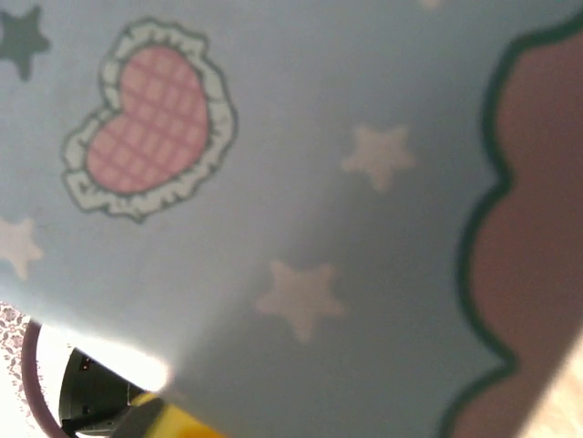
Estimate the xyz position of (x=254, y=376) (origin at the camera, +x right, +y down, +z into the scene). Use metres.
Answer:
(-0.006, 0.024, 0.055)

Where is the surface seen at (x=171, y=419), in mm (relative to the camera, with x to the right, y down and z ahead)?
(-20, 33, 59)

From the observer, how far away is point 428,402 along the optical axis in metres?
0.06

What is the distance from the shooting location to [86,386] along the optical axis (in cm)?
21.0

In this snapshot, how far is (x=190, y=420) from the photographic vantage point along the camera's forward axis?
0.06m

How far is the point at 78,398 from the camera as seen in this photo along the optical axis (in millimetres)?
208

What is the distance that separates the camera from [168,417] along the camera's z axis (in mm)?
59

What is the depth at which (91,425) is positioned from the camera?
208mm

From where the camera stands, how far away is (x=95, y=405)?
20.8 centimetres

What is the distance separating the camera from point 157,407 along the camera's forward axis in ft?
0.20

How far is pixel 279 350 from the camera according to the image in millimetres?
55
